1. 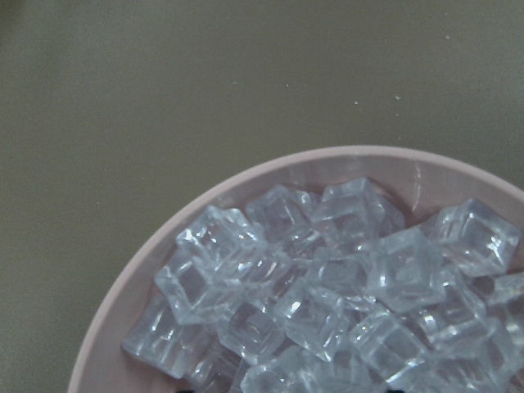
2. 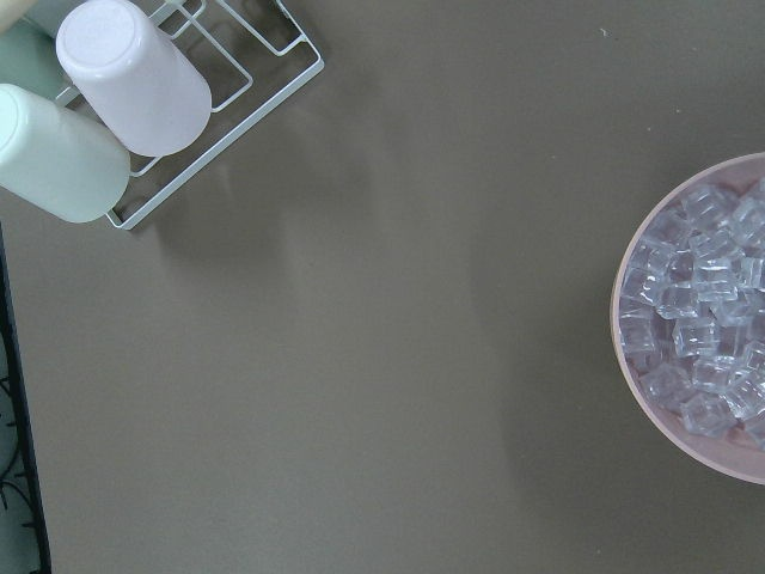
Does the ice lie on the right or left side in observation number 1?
right
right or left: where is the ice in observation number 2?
right
